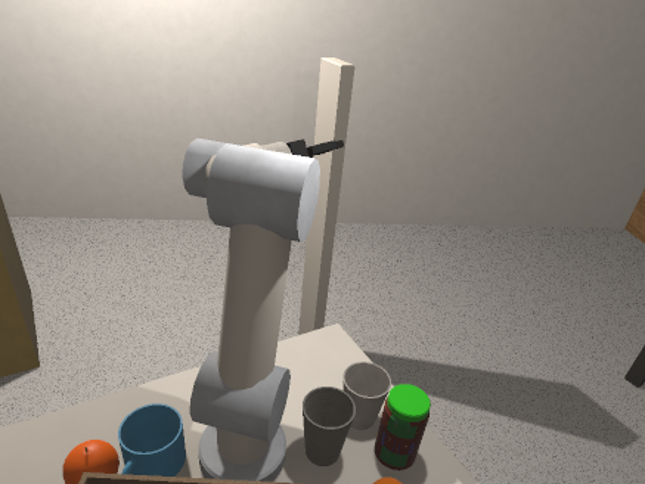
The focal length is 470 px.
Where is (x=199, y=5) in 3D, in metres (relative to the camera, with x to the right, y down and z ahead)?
(-0.652, -1.256, 2.582)

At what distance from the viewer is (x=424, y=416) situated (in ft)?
2.20

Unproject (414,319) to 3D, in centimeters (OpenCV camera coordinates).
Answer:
(49.0, 41.9, 248.2)

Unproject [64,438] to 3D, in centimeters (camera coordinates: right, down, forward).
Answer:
(-40.9, 31.4, 72.3)

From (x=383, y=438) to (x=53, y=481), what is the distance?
49.0cm

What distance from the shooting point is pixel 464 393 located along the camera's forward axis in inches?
80.95

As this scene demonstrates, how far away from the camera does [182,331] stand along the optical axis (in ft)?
7.36

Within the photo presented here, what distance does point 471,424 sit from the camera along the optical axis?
1910 millimetres

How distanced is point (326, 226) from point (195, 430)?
1.12m

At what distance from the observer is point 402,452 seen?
69.8 cm

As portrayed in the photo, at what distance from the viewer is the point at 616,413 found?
2030 millimetres

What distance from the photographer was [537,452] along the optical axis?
181.8cm

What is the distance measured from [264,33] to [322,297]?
5.259 ft

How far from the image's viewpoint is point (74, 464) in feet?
2.04

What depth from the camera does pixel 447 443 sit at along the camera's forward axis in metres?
1.82
